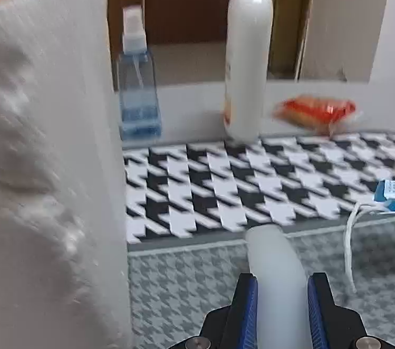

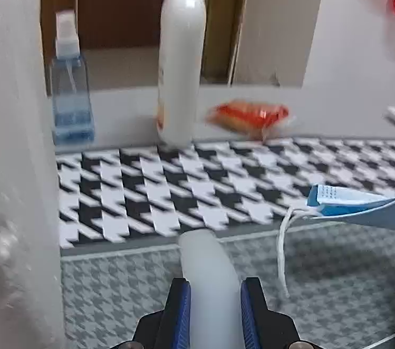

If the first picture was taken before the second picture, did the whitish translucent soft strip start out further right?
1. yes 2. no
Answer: 1
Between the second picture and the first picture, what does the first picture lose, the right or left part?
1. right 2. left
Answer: 1
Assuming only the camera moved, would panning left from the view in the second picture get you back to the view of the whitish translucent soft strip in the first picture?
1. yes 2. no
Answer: 1
